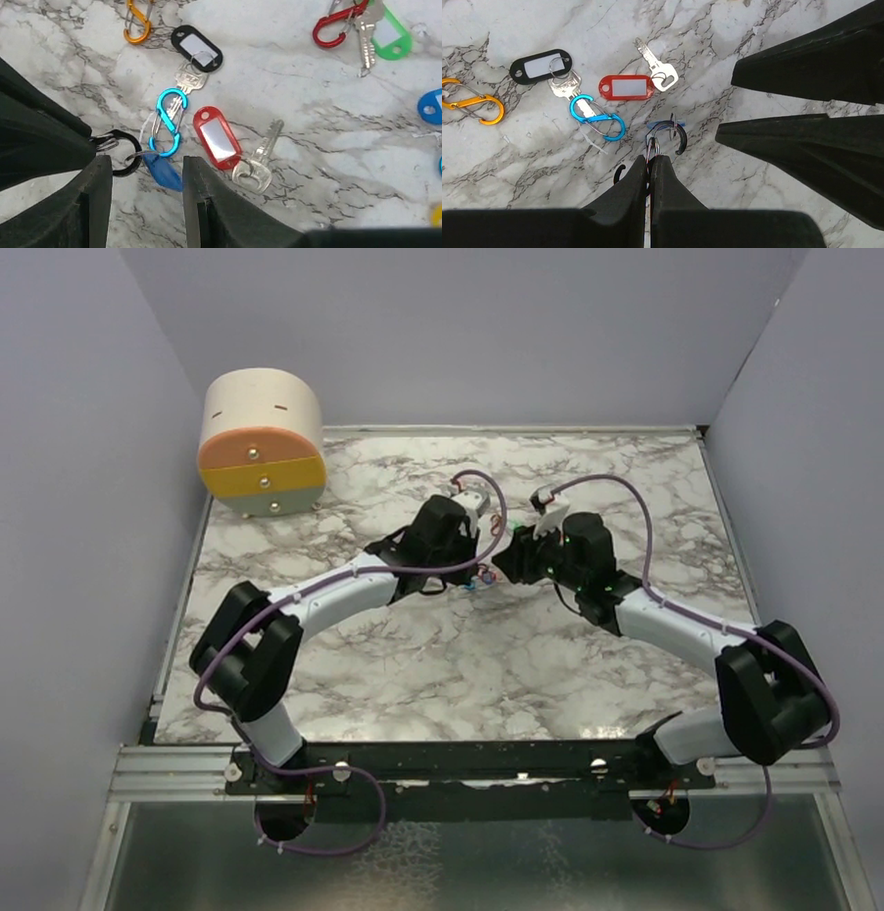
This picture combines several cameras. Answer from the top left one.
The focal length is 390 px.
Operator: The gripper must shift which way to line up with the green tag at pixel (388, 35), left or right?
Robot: right
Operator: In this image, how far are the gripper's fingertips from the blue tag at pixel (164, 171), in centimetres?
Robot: 12.5
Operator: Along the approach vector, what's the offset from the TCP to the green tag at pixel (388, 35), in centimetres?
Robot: 11.9
